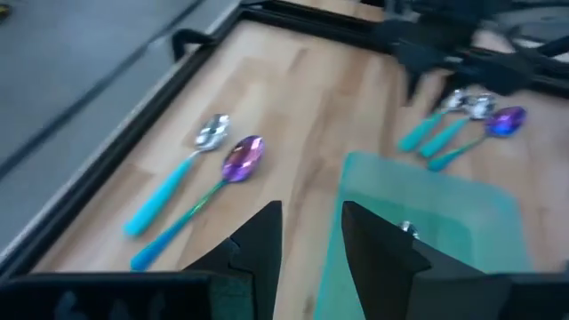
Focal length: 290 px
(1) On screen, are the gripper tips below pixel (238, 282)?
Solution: no
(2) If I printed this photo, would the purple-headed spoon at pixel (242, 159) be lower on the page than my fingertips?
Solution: no
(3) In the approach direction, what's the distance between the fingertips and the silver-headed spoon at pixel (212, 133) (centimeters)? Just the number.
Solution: 28.3
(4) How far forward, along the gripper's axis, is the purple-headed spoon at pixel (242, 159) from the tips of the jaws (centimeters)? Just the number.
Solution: 24.5
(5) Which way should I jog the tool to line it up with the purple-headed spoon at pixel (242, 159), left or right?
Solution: left
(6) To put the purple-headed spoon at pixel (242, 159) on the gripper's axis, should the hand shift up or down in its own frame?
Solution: down
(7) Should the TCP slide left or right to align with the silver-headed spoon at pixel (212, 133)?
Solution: left
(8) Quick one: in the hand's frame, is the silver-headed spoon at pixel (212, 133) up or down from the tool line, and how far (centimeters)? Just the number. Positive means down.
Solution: 4.1
